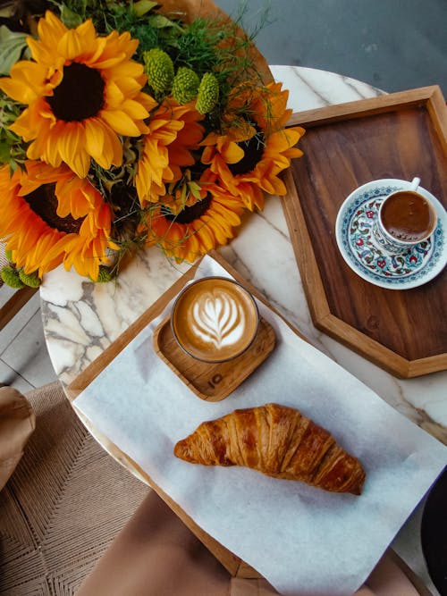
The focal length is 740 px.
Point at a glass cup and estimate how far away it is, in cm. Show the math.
Location: (215, 319)
Edges: (171, 325), (258, 314)
Size in pixels = √((258 − 171)² + (325 − 314)²) = 88 px
Real size ≈ 8.4 cm
Distance from the camera = focal length × real size / size in pixels = 740 × 8.4 / 88 = 70.6 cm
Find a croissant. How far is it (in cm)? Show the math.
Location: (274, 449)
Edges: (179, 441), (361, 466)
Size in pixels = √((361 − 179)² + (466 − 441)²) = 184 px
Real size ≈ 17.2 cm
Distance from the camera = focal length × real size / size in pixels = 740 × 17.2 / 184 = 69.2 cm
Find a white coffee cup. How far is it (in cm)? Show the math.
Location: (405, 219)
Edges: (385, 249), (419, 179)
Size in pixels = √((419 − 385)² + (249 − 179)²) = 78 px
Real size ≈ 7.5 cm
Distance from the camera = focal length × real size / size in pixels = 740 × 7.5 / 78 = 71.2 cm
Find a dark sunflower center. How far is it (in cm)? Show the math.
Location: (78, 94)
Edges: (63, 120), (92, 68)
Size in pixels = √((92 − 63)² + (120 − 68)²) = 60 px
Real size ≈ 4.3 cm
Distance from the camera = focal length × real size / size in pixels = 740 × 4.3 / 60 = 53.0 cm
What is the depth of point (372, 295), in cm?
73.6
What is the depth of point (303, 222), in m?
0.741
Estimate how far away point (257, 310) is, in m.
0.701
